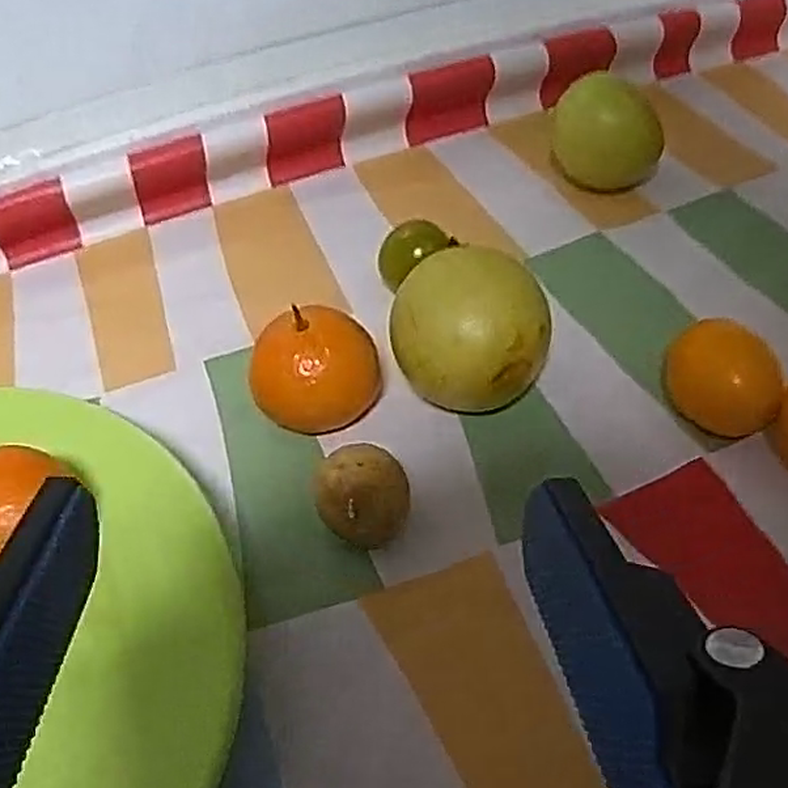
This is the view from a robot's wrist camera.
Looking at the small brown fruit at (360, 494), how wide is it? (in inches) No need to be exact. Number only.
1

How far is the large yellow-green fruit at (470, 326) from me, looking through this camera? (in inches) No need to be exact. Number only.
9

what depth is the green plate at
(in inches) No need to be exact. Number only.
7

